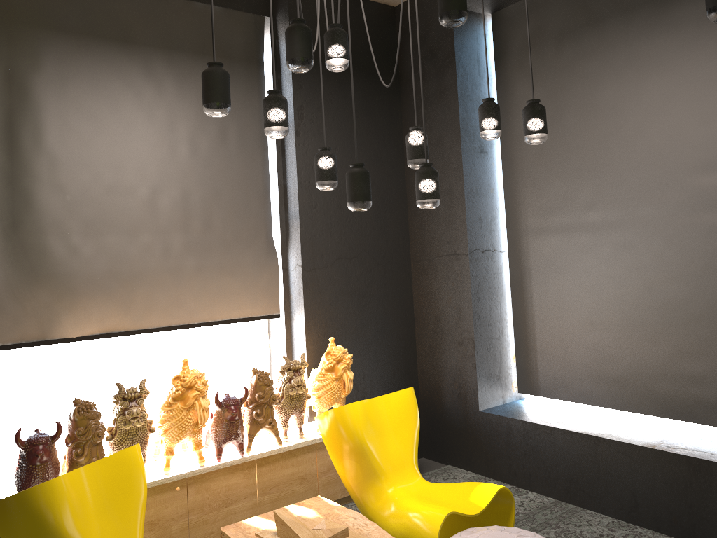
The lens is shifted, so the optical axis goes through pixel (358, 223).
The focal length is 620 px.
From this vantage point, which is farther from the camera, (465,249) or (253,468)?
(465,249)

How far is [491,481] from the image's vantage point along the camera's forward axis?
462cm

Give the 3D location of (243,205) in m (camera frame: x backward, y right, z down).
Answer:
(-4.71, -0.88, -0.14)

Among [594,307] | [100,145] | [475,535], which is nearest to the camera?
[475,535]

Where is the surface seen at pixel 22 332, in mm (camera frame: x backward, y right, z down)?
(-3768, -2043, 659)

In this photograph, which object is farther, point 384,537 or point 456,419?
point 456,419

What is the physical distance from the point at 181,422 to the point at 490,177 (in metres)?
2.99

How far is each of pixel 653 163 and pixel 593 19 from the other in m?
1.15

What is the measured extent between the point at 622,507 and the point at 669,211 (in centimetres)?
188

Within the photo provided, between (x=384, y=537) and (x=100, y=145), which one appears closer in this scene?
(x=384, y=537)

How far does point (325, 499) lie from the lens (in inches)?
145

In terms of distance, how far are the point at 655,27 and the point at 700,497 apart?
2.89 m

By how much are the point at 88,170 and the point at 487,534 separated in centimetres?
319

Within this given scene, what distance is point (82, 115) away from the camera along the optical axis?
405 cm

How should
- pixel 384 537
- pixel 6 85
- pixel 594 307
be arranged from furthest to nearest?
pixel 594 307, pixel 6 85, pixel 384 537

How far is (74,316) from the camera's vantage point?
3920 millimetres

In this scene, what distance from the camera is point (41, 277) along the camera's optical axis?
3822mm

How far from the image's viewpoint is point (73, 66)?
4041mm

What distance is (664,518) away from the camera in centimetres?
363

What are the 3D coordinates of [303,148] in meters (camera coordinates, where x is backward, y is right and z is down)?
(-4.81, -0.43, -0.58)

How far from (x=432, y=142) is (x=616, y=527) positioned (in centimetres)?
303

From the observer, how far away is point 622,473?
3836mm

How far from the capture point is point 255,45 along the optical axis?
4.89 m
